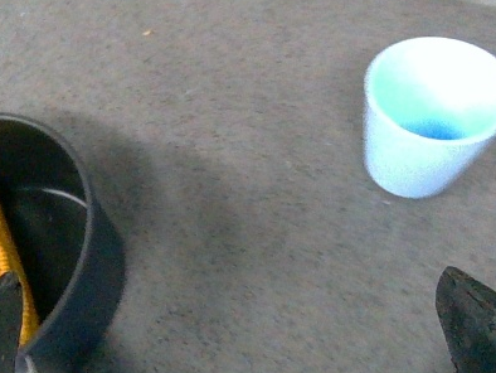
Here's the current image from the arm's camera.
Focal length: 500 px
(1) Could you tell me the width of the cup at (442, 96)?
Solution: 99 mm
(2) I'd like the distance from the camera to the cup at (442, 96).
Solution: 312 mm
